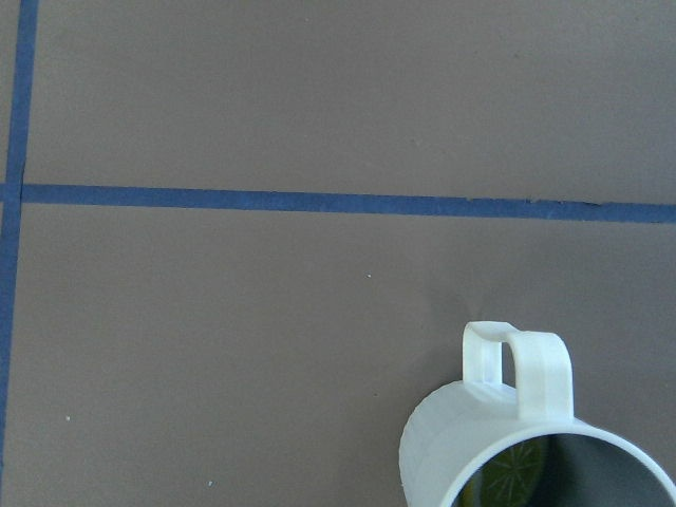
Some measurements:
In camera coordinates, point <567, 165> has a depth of 25.6 cm.
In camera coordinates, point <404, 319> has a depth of 25.2 cm.
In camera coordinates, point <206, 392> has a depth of 25.0 cm.
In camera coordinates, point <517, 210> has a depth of 25.5 cm.
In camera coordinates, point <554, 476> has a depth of 22.5 cm.
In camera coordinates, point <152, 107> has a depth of 25.9 cm.
